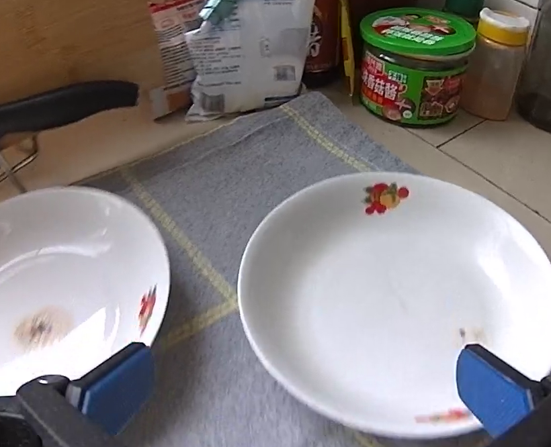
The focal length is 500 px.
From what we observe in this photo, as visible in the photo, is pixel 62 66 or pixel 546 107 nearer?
pixel 62 66

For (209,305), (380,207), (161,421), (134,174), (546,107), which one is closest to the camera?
(161,421)

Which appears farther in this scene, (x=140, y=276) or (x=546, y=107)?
(x=546, y=107)

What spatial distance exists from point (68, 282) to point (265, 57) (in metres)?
0.242

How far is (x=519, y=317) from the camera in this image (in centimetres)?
25.7

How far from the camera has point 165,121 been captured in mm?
443

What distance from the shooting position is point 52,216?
0.317m

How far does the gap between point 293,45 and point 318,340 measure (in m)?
0.259

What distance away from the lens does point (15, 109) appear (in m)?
0.310

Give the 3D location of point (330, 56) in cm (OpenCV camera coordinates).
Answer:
(5.1, -15.9, 45.6)

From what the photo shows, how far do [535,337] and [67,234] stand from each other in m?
0.293

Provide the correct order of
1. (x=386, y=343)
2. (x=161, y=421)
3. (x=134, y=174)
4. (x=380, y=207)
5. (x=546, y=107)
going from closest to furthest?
(x=161, y=421) < (x=386, y=343) < (x=380, y=207) < (x=134, y=174) < (x=546, y=107)

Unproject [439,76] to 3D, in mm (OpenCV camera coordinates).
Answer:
(134, -122, 387)

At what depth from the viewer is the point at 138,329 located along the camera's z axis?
261 mm

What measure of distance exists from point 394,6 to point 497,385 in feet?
1.497

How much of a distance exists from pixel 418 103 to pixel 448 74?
1.44 inches

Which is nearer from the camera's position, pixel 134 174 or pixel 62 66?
pixel 62 66

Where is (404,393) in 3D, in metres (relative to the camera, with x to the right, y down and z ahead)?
(0.064, 0.086, 0.237)

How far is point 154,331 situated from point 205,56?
0.251 metres

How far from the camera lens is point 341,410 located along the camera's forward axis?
217mm

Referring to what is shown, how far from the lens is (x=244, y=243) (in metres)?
0.327

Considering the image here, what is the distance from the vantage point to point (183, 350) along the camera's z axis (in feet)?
0.879

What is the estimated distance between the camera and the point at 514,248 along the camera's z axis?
0.925 ft
